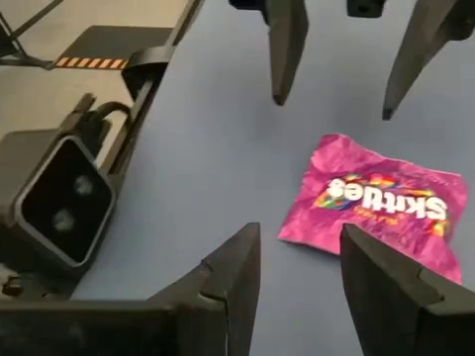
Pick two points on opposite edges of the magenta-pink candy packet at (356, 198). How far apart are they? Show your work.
Actual size ≈ 7.6 cm
Edge pixels: (301, 184), (454, 225)
Size in the image = √((454 − 301)² + (225 − 184)²) = 158 px
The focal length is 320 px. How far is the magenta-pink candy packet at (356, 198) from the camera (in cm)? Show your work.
Distance = focal length × actual size / size in the image = 320 × 7.6 / 158 = 15.4 cm
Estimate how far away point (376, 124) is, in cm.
20.5
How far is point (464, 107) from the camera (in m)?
0.22
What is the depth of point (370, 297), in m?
0.08
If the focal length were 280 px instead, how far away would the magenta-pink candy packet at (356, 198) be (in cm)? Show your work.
Distance = focal length × actual size / size in the image = 280 × 7.6 / 158 = 13.5 cm
